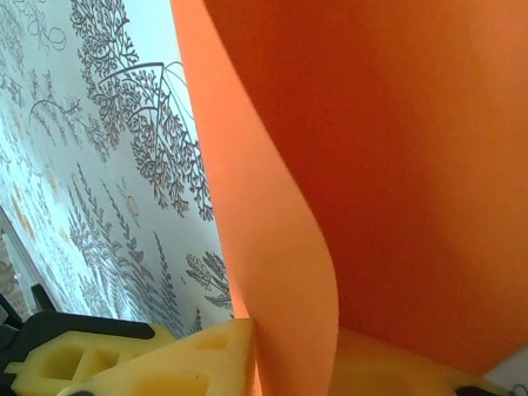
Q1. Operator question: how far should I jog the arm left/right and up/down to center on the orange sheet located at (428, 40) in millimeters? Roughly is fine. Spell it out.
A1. Seventeen millimetres right and sixty-two millimetres up

